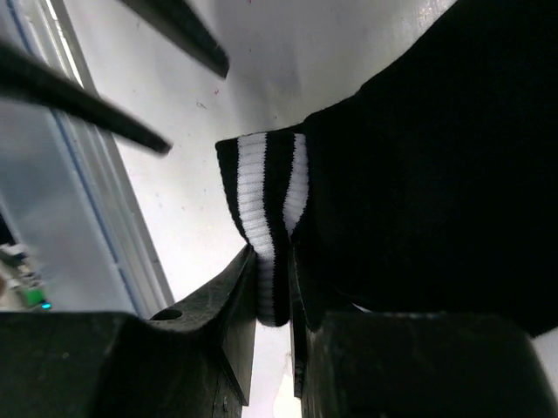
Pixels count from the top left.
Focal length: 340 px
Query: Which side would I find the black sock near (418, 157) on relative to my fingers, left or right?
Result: right
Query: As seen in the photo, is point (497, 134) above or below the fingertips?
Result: above
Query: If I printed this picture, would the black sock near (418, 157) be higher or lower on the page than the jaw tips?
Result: higher
